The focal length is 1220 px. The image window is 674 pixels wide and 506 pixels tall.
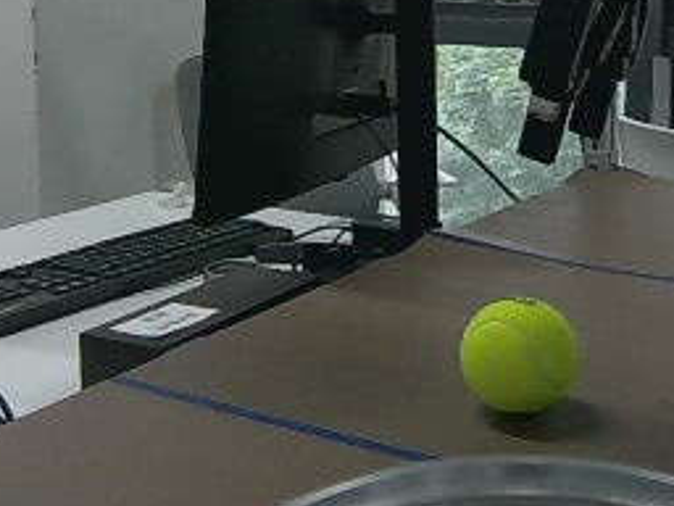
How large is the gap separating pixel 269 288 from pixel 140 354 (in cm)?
17.5

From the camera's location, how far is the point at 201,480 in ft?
2.147

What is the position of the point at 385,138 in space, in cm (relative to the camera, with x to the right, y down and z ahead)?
(5.3, -12.5, 133.4)

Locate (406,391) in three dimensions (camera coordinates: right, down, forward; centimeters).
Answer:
(4.3, 8.4, 76.2)

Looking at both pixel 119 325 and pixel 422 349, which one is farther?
pixel 119 325

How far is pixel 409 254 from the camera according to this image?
42.10 inches

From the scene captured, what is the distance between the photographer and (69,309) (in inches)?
49.93

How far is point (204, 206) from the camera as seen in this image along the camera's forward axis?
1.031m

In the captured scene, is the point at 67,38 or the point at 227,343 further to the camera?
the point at 67,38

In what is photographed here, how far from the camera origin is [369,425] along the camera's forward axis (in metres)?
0.715

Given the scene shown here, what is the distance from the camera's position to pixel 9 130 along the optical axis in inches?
95.15

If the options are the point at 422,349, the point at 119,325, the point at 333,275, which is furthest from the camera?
the point at 333,275

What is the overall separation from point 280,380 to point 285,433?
3.28 inches

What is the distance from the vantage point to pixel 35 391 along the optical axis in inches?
41.85

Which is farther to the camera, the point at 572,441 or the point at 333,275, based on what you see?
the point at 333,275

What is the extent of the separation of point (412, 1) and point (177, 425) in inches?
23.82

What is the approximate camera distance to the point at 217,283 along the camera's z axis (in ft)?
3.721

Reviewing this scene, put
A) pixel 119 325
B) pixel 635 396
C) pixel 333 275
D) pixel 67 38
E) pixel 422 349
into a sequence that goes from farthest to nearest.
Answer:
pixel 67 38 > pixel 333 275 > pixel 119 325 > pixel 422 349 > pixel 635 396

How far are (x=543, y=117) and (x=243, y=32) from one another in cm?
44.6

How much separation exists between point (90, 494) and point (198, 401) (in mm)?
125

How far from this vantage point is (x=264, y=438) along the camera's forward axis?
2.307ft

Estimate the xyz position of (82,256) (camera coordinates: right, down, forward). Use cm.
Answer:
(-28.2, 0.2, 141.4)

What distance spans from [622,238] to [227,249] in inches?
20.36
